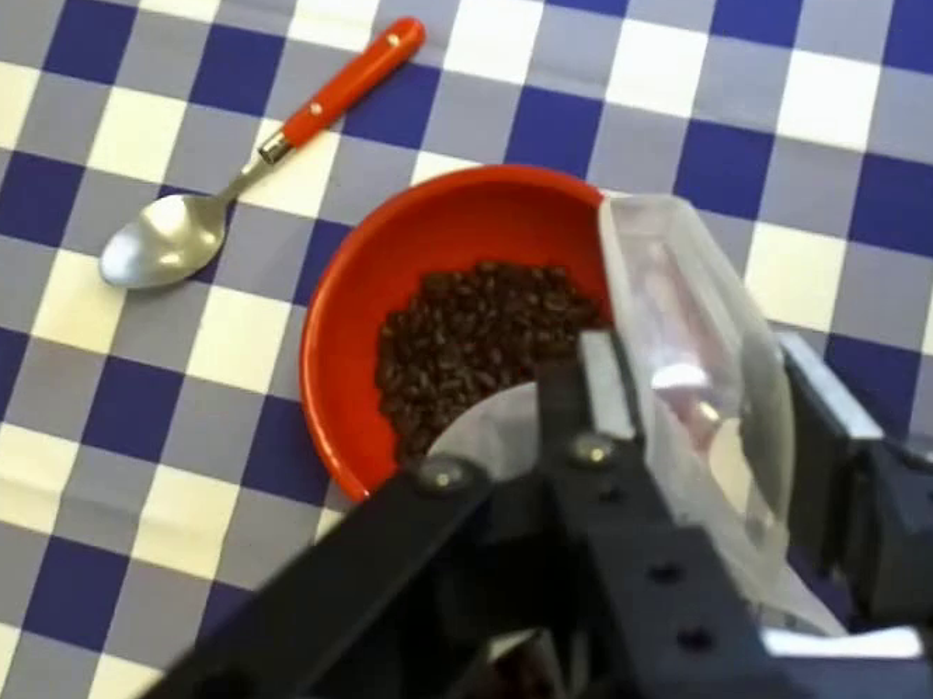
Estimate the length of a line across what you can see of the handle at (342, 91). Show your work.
Actual size ≈ 9.0 cm
Opposite edges: (285, 140), (422, 23)
Size in the image = √((422 - 285)² + (140 - 23)²) = 180 px
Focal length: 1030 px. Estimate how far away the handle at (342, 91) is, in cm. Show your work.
Distance from the camera = focal length × actual size / size in the image = 1030 × 9.0 / 180 = 51.5 cm
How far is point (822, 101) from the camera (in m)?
0.497
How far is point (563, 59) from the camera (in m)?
0.516
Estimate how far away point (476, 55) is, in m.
0.522
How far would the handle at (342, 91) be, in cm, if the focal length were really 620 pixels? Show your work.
Distance from the camera = focal length × actual size / size in the image = 620 × 9.0 / 180 = 31.0 cm
